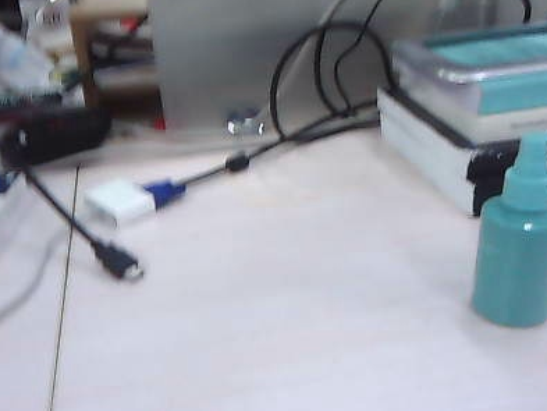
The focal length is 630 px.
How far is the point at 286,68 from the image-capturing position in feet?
2.239

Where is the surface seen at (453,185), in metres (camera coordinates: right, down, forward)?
(0.152, -0.016, 0.539)

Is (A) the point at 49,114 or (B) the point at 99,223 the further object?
(A) the point at 49,114

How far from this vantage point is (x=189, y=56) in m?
0.670

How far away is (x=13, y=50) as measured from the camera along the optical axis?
731mm

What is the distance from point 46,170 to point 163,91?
0.148 meters

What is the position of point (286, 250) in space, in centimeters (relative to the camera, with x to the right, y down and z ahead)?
(1.0, 3.4, 48.3)

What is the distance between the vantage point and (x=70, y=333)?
402mm

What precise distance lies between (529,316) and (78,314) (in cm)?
28.8

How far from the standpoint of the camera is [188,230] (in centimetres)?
51.9

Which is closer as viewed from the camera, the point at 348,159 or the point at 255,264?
the point at 255,264

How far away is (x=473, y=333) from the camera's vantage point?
38.3cm

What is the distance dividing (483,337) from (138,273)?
0.790 ft

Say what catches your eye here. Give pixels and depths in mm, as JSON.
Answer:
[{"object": "sprayer", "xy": [519, 245], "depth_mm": 362}]

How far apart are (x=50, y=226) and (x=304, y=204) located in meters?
0.218

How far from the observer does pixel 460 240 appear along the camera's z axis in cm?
48.2

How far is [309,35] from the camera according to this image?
65.9 centimetres

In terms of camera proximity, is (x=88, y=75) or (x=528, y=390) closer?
(x=528, y=390)
